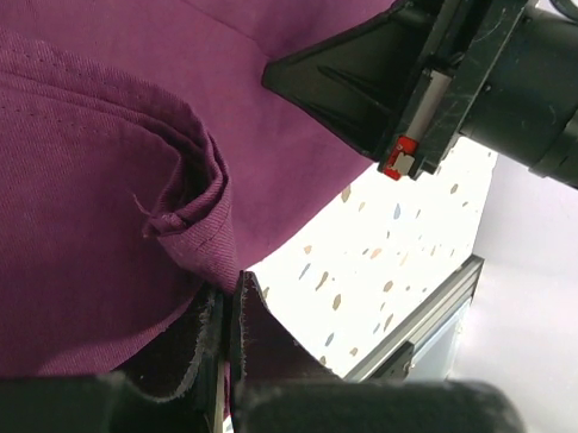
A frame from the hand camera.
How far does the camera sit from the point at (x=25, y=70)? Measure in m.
Estimated at 0.153 m.
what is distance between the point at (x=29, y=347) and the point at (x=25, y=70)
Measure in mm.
About 104 mm.
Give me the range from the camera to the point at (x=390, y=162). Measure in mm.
About 199 mm.
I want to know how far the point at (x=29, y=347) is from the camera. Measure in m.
It's 0.173 m away.
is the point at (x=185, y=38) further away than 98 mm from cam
yes
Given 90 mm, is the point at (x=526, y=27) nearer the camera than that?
no
